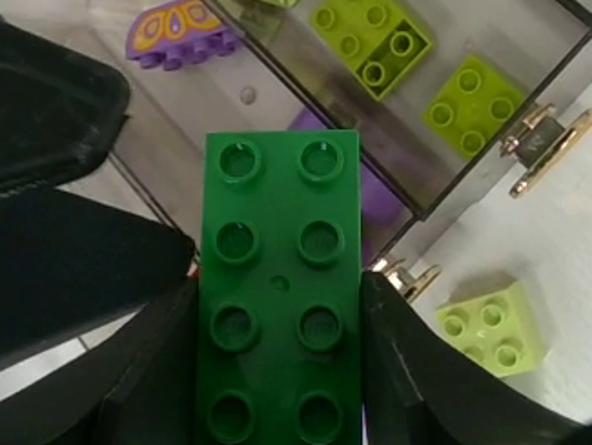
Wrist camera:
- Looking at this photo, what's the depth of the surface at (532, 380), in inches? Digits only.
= 11.3
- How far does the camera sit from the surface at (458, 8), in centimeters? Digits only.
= 28.2
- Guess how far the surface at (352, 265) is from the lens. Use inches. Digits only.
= 5.4
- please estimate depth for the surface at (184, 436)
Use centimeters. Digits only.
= 12.3
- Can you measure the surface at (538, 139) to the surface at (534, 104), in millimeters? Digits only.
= 22
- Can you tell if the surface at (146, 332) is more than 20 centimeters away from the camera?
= No
